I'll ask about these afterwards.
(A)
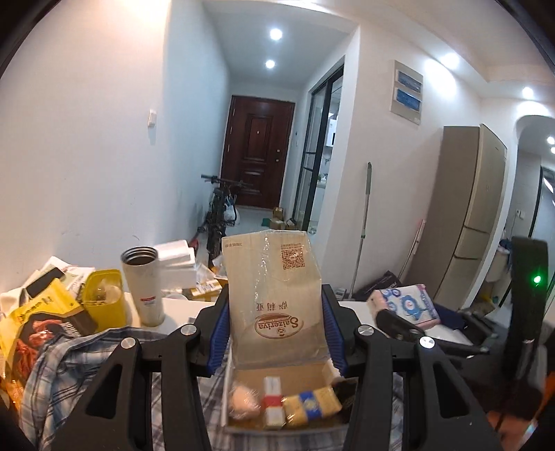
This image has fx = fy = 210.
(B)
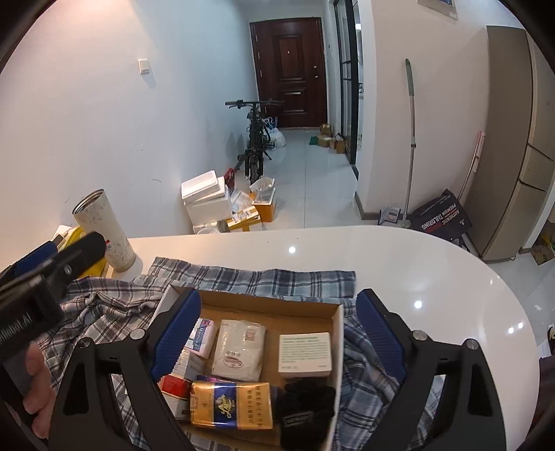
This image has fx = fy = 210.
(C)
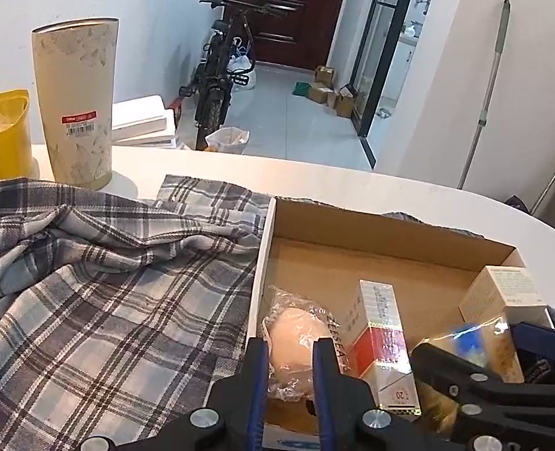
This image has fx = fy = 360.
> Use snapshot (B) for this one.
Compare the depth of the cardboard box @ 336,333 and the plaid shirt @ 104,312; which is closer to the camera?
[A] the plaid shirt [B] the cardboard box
[B]
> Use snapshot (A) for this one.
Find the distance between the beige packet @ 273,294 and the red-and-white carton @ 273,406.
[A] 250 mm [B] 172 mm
[A]
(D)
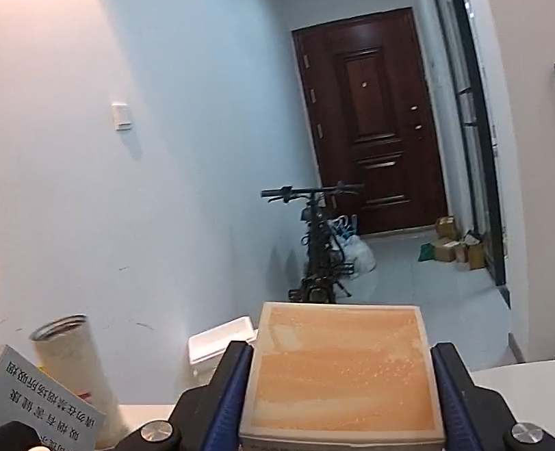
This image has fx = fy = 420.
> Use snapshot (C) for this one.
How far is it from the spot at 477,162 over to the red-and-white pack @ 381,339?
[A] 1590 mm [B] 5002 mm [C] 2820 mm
[A]
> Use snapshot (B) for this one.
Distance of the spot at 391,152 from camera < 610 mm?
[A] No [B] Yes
[A]
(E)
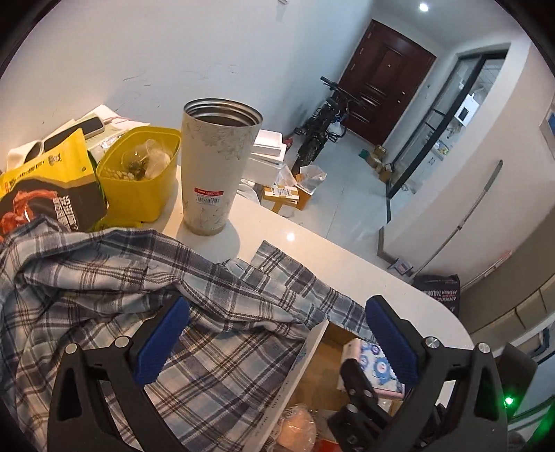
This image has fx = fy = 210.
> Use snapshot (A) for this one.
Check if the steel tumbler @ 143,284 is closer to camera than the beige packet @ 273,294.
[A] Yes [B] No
[B]
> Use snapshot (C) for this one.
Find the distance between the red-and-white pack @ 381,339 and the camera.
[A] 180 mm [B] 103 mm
[A]
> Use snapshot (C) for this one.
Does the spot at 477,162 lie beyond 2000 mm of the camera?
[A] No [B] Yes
[A]
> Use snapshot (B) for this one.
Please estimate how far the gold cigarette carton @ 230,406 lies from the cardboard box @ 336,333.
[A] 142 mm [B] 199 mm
[A]
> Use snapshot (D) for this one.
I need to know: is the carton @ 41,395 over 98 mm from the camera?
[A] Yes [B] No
[A]
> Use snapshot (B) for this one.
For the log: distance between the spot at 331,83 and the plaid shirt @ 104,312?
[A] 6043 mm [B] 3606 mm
[B]
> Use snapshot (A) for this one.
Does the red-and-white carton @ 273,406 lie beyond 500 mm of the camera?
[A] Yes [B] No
[B]
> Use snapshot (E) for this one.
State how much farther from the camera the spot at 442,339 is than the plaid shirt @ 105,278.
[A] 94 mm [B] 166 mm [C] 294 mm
[B]
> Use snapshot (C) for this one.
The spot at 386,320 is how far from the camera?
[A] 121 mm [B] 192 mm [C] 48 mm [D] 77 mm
[B]
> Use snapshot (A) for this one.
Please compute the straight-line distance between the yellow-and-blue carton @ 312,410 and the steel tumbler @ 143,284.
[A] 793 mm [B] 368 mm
[B]
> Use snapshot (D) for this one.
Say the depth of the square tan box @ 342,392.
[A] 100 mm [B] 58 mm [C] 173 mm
[A]
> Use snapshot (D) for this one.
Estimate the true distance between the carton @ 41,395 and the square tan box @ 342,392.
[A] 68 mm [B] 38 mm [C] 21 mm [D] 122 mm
[D]
